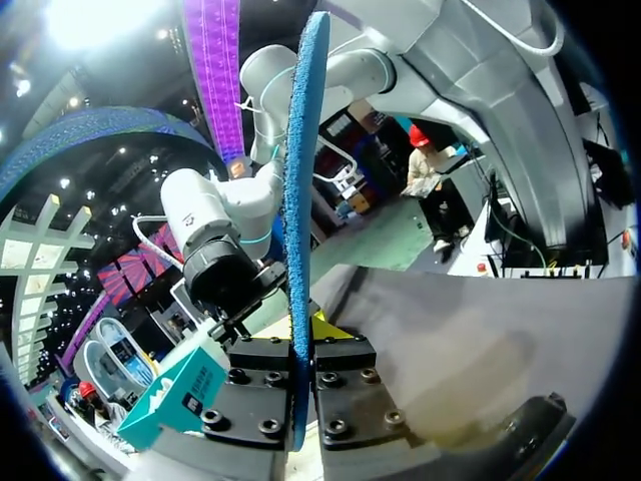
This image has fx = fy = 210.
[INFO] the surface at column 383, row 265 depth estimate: 243 cm
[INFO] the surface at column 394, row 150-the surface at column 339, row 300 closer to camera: the surface at column 339, row 300
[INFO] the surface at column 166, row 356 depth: 510 cm
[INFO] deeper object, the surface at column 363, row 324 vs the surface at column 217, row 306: the surface at column 363, row 324
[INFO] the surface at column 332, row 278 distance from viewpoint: 83 cm
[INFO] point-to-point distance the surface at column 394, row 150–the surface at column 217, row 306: 527 cm
